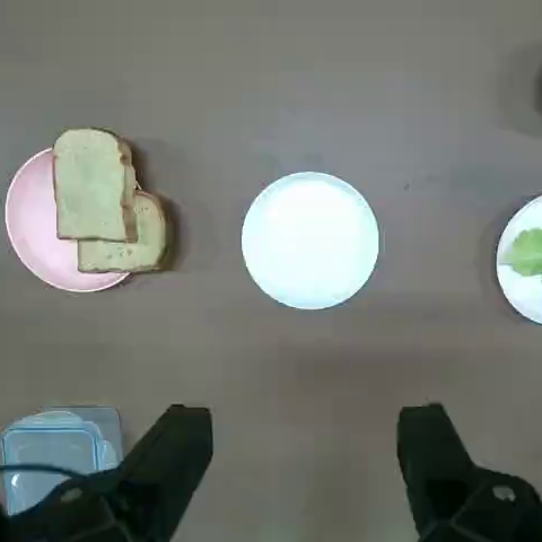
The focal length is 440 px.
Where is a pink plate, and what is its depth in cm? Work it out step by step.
Location: (33, 230)
Endpoints: (16, 174), (90, 292)
Apparent span = sqrt((90 - 16)**2 + (292 - 174)**2) = 139 px
True span ~ 18.4 cm
Distance from the camera = focal length * true span / apparent span = 440 * 18.4 / 139 = 58.2 cm
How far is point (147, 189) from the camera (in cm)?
60.8
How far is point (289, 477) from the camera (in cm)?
66.0
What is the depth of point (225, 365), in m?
0.639
